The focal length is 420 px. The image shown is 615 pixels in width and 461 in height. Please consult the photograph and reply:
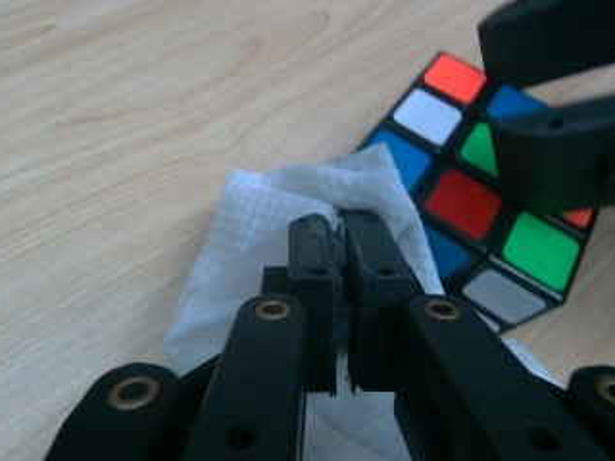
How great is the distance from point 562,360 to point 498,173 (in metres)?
0.083

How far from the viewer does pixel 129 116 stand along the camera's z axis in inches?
6.61

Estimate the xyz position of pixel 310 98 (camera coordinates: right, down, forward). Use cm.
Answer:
(0.1, -5.8, 18.4)

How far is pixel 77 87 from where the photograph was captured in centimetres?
17.2

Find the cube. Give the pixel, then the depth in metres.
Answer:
[483,206], 0.097 metres

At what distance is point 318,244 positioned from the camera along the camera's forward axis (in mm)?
80

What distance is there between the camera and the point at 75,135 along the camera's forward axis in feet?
0.526

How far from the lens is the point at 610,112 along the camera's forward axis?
7.5 cm

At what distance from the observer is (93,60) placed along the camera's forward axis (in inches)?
7.10

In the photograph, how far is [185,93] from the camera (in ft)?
0.582

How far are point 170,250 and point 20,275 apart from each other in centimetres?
4.8

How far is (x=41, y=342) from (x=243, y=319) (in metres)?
0.093

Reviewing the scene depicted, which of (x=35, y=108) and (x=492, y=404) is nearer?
(x=492, y=404)

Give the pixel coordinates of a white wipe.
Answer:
[271,221]

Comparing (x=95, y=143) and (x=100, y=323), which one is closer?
(x=100, y=323)

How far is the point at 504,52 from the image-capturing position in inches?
4.52

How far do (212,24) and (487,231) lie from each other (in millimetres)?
170

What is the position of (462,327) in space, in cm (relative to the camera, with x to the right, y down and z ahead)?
(2.3, 1.5, 6.4)

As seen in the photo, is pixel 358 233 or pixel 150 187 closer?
pixel 358 233
